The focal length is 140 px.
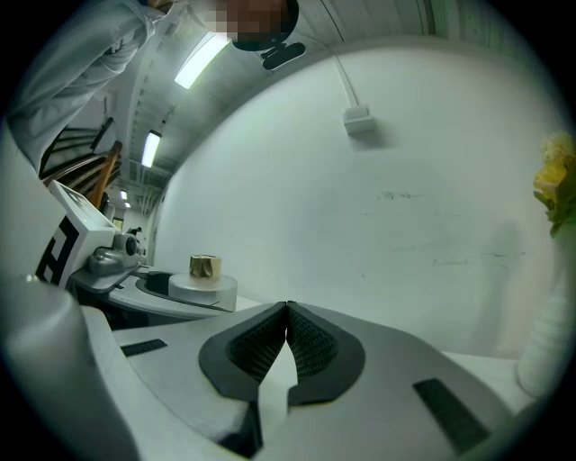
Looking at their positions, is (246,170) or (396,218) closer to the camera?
(396,218)

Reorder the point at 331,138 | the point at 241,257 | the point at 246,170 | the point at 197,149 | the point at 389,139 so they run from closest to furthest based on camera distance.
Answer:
the point at 389,139 < the point at 331,138 < the point at 241,257 < the point at 246,170 < the point at 197,149

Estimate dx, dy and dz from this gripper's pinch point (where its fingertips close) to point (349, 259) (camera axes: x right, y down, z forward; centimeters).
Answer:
(14.4, 1.0, 18.4)

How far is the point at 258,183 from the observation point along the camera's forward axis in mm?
510

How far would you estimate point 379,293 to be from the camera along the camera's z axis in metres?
0.24

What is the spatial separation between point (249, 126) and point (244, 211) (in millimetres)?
585

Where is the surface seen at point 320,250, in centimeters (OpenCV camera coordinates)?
(7.8, 4.6, 33.0)

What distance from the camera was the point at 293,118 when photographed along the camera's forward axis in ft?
1.63

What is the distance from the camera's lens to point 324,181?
1.190ft

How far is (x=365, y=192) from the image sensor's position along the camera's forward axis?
11.71 inches

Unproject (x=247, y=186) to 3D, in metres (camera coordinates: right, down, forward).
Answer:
(-0.174, -0.190, 0.543)

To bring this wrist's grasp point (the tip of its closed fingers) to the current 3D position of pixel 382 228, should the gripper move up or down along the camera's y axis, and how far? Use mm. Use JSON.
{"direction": "up", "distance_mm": 61}

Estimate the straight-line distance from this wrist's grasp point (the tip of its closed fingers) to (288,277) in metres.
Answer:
0.27

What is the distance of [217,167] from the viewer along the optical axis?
30.08 inches

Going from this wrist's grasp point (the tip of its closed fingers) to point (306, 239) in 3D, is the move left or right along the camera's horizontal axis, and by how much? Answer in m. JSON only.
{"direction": "right", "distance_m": 0.052}

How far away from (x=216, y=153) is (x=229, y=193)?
1.650 feet

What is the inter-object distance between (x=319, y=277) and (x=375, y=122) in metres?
0.48

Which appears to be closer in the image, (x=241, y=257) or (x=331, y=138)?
(x=331, y=138)

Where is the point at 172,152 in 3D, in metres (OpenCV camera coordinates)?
(-2.017, -1.372, 1.718)

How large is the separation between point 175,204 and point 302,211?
1.42 metres

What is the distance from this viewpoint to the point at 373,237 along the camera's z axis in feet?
0.89

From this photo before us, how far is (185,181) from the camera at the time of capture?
110.2cm

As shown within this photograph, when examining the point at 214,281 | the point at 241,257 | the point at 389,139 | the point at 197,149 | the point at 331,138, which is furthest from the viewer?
the point at 197,149

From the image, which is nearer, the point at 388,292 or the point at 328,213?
the point at 388,292

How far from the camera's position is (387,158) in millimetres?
278

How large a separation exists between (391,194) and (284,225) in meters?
0.29

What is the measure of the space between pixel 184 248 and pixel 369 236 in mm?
1007
